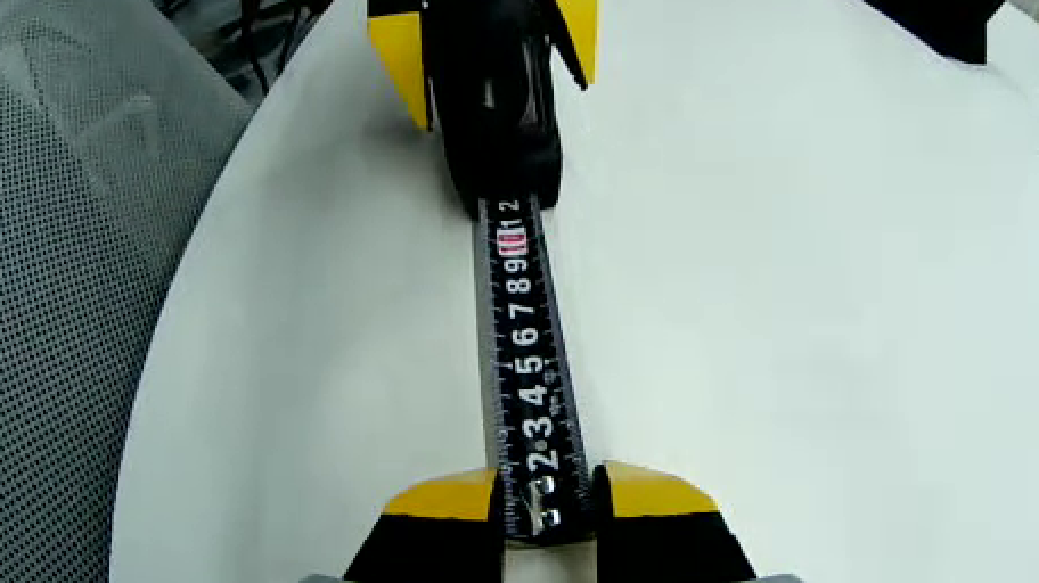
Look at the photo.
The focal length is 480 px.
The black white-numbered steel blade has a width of 24 mm.
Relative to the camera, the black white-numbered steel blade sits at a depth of 138 mm.
